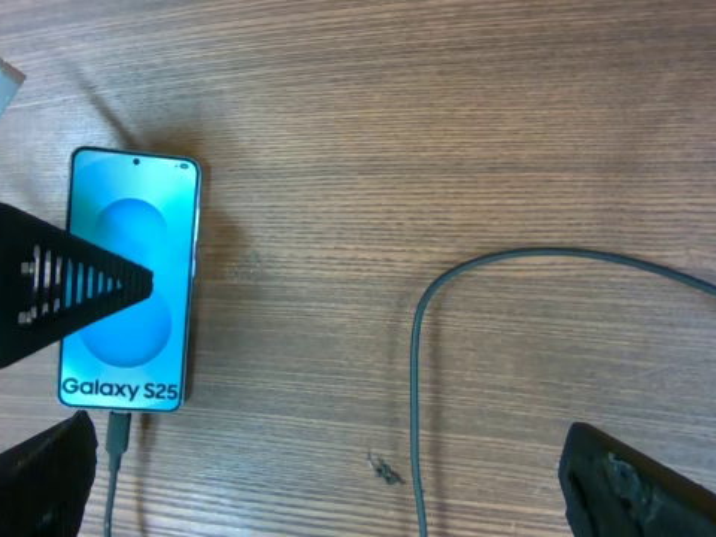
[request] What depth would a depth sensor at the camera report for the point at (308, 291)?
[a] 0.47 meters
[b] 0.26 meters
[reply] [b]
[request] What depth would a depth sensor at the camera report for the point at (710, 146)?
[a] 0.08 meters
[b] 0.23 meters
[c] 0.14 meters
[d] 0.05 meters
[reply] [b]
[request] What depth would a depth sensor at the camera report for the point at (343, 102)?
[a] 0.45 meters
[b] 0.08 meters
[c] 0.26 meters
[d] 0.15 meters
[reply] [c]
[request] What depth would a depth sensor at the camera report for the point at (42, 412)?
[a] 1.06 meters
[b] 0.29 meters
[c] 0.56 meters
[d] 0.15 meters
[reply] [b]
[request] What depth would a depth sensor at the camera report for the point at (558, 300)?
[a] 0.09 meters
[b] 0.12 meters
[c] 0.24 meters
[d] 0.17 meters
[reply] [c]
